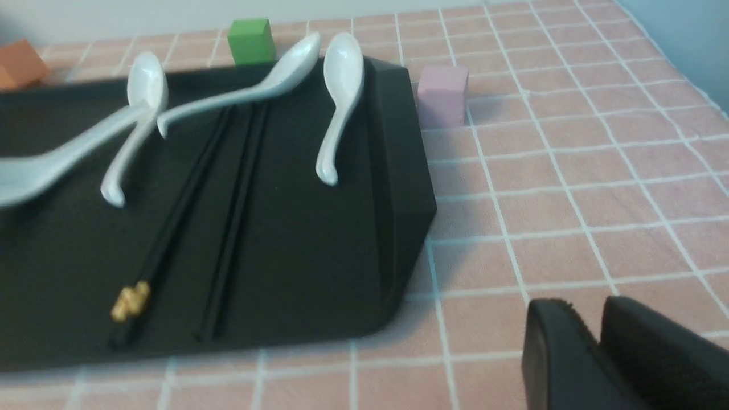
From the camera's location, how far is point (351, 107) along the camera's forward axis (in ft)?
1.295

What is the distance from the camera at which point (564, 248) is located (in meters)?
0.300

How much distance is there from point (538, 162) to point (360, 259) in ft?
0.479

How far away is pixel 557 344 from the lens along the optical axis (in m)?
0.090

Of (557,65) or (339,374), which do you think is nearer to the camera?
(339,374)

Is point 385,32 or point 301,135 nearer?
point 301,135

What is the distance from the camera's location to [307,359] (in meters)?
0.265

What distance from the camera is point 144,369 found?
0.885 feet

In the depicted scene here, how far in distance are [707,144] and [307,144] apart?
0.279m

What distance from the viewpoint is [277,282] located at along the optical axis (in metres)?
0.300

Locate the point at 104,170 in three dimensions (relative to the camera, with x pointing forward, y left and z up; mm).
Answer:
(393, 197, 30)

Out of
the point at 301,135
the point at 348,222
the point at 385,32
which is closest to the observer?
the point at 348,222

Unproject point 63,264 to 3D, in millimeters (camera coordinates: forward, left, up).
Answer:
(326, 190, -35)

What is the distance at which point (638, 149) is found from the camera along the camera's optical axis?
356 mm

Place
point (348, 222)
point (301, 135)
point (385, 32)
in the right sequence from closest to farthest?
1. point (348, 222)
2. point (301, 135)
3. point (385, 32)

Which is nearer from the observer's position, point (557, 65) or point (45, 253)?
point (45, 253)

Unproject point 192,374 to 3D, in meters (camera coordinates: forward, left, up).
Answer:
(0.265, 0.088, -0.084)

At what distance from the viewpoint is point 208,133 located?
0.415 meters

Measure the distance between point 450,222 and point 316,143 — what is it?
0.128m

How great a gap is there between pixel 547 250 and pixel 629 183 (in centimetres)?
8.3

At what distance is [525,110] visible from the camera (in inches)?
15.82

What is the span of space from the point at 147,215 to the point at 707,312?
0.336 metres

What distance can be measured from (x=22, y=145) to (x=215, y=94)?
16.1 centimetres
